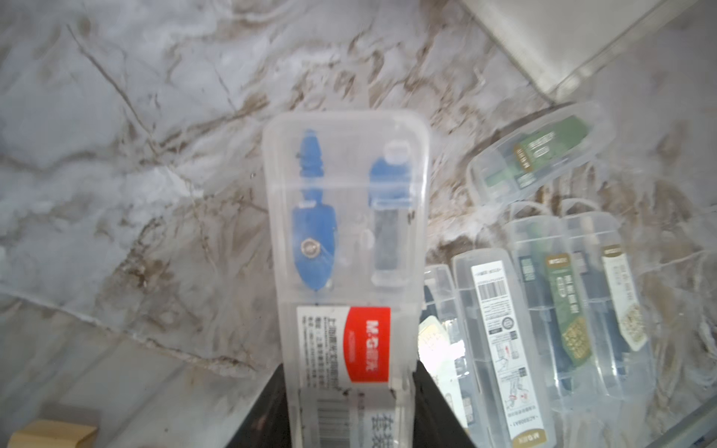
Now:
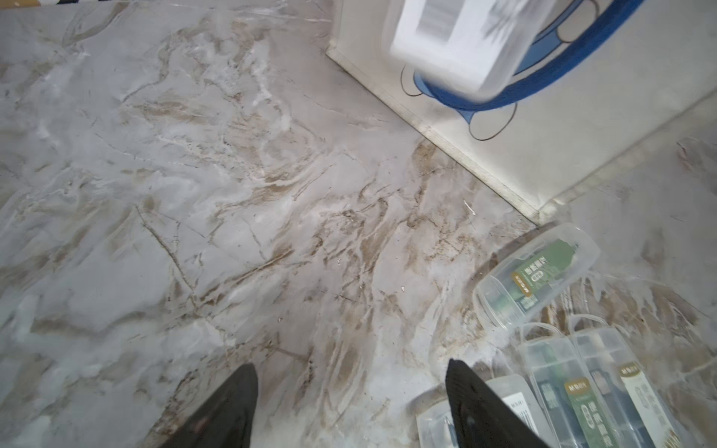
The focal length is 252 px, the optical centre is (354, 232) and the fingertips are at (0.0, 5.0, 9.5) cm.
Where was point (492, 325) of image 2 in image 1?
[482, 202]
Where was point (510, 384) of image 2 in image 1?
[491, 255]
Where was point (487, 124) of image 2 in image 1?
out of view
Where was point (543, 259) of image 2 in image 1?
[552, 134]
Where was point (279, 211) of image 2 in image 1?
[251, 53]
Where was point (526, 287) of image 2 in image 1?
[527, 162]
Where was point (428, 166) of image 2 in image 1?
[438, 18]
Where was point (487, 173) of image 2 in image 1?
[507, 33]
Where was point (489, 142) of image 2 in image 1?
out of view
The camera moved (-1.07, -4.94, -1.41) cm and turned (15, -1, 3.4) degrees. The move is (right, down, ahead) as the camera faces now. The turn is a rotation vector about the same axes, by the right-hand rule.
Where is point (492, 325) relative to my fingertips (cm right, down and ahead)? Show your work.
In image 1: (482, 202)
Lens distortion: small, but non-square pixels can throw off triangulation
Estimated depth ~ 20.7 cm
Right of the camera ~ 11.4 cm
Down from the camera ~ 7.1 cm
From the fingertips = (right, down, depth) - fingertips = (11.4, 7.1, 20.7) - (0.0, 5.0, 9.5) = (11.4, 2.1, 11.2) cm
Between the fingers? no
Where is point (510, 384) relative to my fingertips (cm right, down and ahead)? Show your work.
In image 1: (491, 255)
Lens distortion: small, but non-square pixels can throw off triangulation
Estimated depth ~ 19.0 cm
Right of the camera ~ 11.8 cm
Down from the camera ~ 10.7 cm
From the fingertips = (right, down, depth) - fingertips = (11.8, 10.7, 19.0) - (0.0, 5.0, 9.5) = (11.8, 5.7, 9.5) cm
Between the fingers? no
